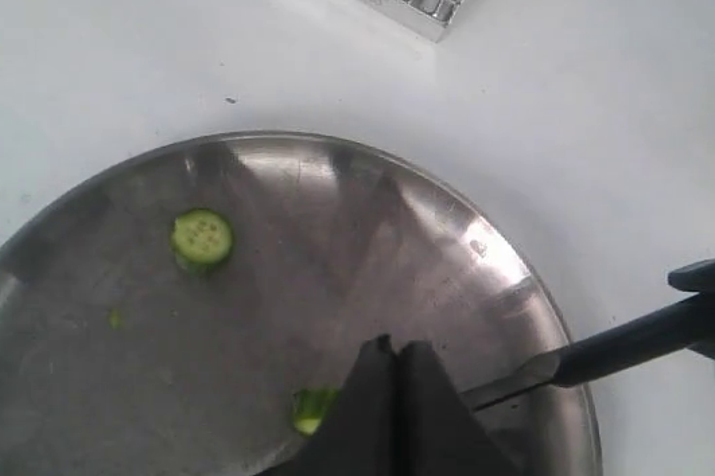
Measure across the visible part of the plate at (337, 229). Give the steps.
Actual size ≈ 13.8 cm
Edges: (113, 167), (275, 464)
Size in the image = sqrt((275 - 113)^2 + (464 - 167)^2) = 338 px
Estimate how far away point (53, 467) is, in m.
0.240
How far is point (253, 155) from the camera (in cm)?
30.5
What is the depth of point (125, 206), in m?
0.280
